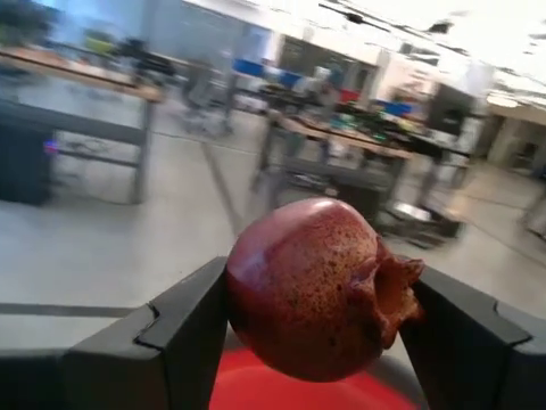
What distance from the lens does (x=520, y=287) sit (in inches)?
117.56

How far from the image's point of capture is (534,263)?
3.615 metres

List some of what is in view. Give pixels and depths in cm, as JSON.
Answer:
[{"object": "dark red pomegranate", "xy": [314, 285], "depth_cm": 8.0}]

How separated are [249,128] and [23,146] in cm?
259.4

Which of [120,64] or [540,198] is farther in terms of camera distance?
[540,198]

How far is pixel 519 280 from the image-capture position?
3.108m

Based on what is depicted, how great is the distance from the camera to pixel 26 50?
7.777ft

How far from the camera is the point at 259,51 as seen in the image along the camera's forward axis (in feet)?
13.945

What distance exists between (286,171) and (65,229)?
6.174 feet

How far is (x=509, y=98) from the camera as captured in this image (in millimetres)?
4433

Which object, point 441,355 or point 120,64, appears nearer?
point 441,355

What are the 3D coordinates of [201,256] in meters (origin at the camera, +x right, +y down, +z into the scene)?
(-0.451, 0.329, 2.354)

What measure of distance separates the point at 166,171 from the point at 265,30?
2.004 meters

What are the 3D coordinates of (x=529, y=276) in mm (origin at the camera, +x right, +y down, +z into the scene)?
(2314, 641, 3250)

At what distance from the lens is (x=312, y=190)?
3438 mm

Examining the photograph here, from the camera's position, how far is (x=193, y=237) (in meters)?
2.549

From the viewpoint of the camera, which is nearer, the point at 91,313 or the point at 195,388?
the point at 195,388

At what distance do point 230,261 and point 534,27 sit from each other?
5503 millimetres
